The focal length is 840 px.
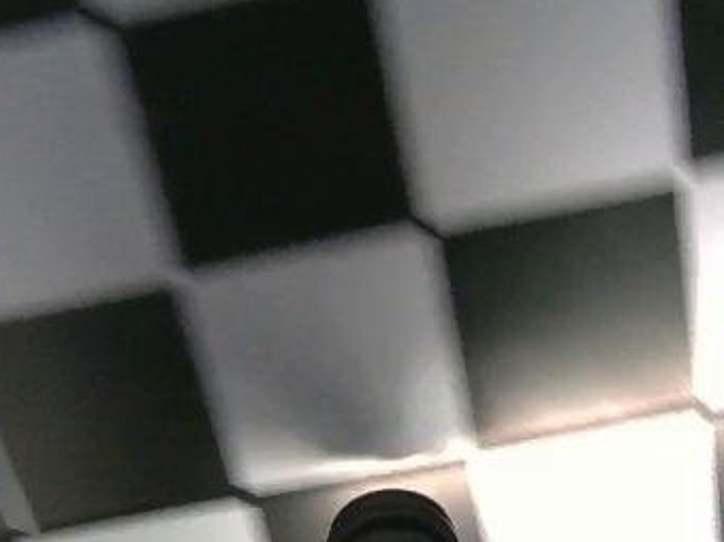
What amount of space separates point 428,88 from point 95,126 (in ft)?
0.13

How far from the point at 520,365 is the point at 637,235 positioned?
2.2cm

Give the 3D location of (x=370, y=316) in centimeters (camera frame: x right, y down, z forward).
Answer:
(0.1, 0.6, 10.7)

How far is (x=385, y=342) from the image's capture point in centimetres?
10.8

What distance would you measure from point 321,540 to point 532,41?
0.07 meters

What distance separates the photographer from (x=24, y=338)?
0.358ft

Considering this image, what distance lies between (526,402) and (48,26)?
7.4 cm

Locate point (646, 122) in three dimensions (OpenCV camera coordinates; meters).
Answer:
(0.034, -0.018, 0.099)

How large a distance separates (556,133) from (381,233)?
2.4 centimetres

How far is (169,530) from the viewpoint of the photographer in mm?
118

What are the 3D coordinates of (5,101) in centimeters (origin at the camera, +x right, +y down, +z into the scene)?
(-4.2, -2.0, 10.0)

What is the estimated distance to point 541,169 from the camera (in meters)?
0.10

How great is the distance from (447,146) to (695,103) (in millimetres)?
30

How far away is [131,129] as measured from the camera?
100mm

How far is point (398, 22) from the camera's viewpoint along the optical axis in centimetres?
9.6

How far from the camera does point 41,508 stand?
11.7 centimetres

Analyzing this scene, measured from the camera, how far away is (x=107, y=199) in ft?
0.34

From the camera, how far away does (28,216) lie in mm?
104
